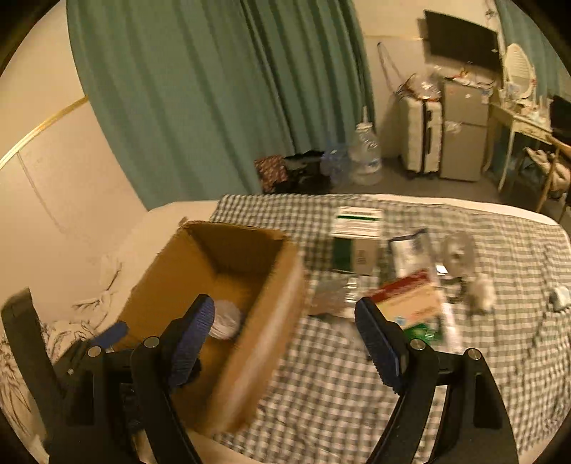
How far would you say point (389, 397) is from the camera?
0.226m

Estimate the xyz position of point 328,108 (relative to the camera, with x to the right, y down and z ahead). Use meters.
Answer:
(0.396, -1.191, 1.730)

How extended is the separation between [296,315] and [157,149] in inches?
37.22

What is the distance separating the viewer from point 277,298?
261 mm

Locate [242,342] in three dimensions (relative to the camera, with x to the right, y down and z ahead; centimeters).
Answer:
(-4.3, 10.5, 20.2)

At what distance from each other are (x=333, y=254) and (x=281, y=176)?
1.542 m

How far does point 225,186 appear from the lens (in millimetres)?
1310

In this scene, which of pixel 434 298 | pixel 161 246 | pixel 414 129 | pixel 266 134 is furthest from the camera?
pixel 266 134

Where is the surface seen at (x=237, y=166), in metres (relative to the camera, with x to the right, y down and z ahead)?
(-0.323, -0.486, 1.387)

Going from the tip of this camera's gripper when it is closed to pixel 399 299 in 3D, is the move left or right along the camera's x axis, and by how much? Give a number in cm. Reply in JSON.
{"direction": "right", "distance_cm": 16.2}

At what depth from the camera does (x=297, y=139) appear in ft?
6.671

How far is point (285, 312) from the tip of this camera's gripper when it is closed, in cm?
16.7

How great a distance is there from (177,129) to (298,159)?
132.2 cm

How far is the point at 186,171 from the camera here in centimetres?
101.5

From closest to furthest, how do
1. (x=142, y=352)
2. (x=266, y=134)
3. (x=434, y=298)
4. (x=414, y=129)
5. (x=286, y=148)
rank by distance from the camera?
(x=142, y=352), (x=434, y=298), (x=414, y=129), (x=266, y=134), (x=286, y=148)

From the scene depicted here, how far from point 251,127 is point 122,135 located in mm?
1151

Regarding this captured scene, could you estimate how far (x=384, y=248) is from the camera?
400mm

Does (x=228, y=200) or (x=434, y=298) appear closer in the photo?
(x=434, y=298)

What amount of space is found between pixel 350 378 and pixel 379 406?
65 mm

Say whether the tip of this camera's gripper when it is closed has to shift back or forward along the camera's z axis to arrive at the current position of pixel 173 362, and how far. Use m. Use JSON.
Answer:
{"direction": "back", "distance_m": 0.064}

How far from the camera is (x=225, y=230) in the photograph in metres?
0.345

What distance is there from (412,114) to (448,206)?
1.198 metres

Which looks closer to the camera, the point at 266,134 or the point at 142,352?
the point at 142,352

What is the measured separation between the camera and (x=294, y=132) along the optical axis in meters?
1.984

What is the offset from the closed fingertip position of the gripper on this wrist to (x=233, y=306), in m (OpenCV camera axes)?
(-0.077, 0.063, 0.176)

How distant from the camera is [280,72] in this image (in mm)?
1563
